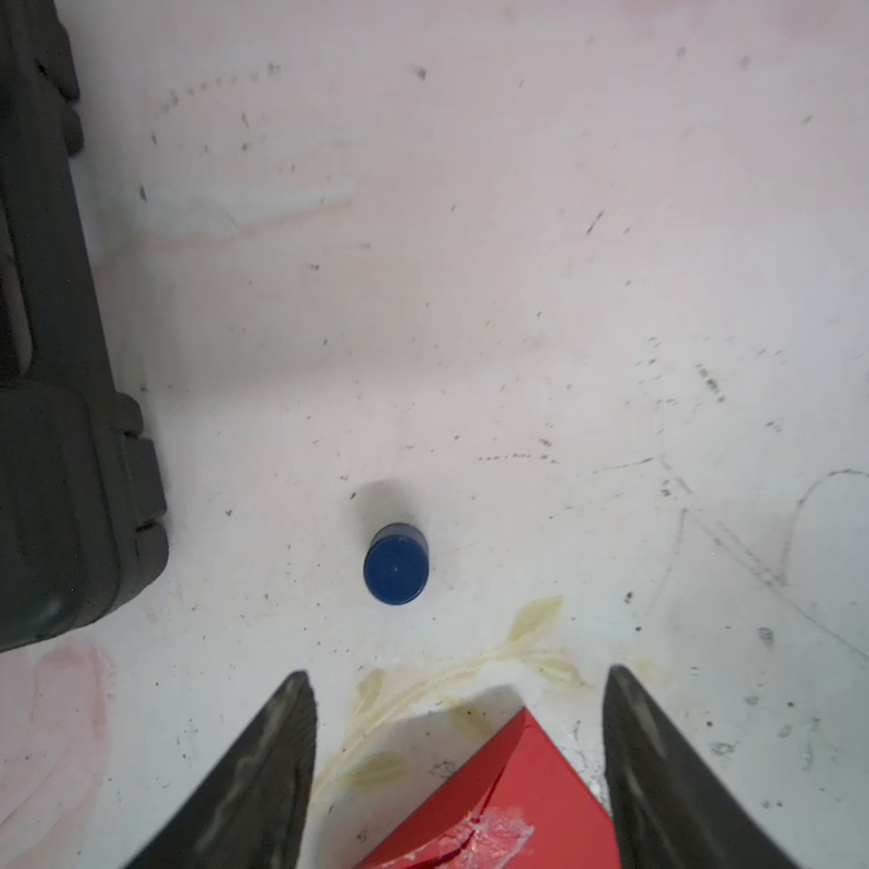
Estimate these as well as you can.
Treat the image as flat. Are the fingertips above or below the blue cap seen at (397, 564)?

below

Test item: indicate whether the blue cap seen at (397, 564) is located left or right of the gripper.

left

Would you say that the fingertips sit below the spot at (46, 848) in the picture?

no

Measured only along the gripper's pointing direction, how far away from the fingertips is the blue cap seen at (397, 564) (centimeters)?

7.8 centimeters

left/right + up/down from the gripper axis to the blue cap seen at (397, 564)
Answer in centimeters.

2.3 centimeters left, 3.9 centimeters down

